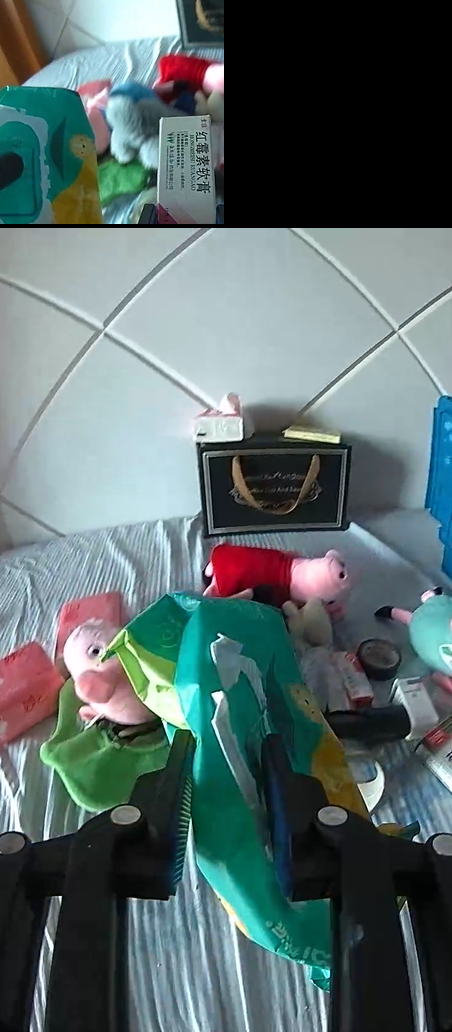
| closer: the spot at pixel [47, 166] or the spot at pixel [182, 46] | the spot at pixel [47, 166] |
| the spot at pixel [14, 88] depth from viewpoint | 18.2 centimetres |
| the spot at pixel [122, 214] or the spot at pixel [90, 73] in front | the spot at pixel [122, 214] |
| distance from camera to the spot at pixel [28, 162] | 17.1 centimetres |
